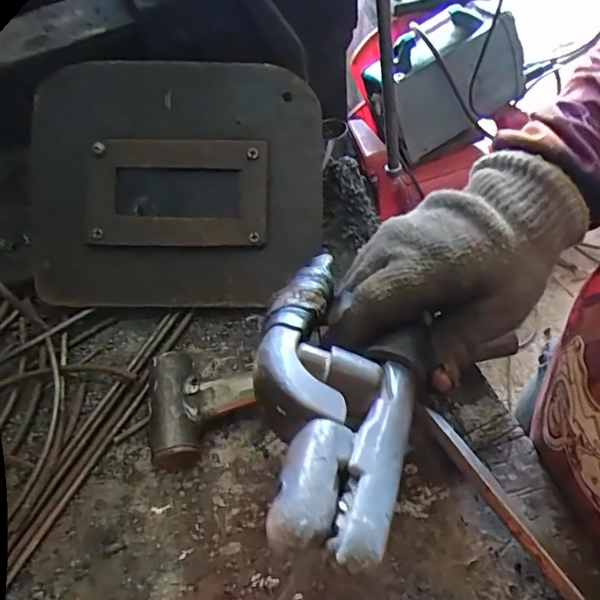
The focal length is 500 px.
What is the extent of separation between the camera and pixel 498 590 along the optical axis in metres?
0.273

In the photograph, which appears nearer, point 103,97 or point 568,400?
point 568,400

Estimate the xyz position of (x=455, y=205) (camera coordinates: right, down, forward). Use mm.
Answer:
(85, -51, 274)

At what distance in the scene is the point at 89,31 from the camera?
0.376 meters

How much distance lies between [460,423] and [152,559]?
207mm

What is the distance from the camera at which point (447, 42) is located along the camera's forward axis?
1.237 meters

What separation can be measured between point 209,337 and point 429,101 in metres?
1.119

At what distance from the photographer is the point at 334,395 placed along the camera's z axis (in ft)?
0.675

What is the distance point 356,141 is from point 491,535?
1.207 metres

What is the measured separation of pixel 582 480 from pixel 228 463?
204mm

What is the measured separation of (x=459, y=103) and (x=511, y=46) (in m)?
0.174

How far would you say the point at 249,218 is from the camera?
1.230 feet

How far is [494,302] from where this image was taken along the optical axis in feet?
0.854

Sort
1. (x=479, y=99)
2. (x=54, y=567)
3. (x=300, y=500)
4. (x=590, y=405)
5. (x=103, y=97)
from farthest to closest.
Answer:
(x=479, y=99)
(x=103, y=97)
(x=54, y=567)
(x=590, y=405)
(x=300, y=500)

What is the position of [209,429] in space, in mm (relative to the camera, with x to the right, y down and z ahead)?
(-61, 87, 339)

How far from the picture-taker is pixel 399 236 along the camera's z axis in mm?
268

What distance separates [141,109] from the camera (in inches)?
14.95

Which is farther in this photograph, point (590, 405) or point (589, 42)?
point (589, 42)

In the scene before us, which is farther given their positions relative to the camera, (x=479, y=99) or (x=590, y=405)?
(x=479, y=99)

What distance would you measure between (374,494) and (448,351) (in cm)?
11.6

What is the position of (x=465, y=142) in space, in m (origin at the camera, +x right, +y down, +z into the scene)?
(0.457, -0.434, 1.391)

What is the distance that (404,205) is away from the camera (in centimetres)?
135.1

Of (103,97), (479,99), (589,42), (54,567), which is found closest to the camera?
(54,567)
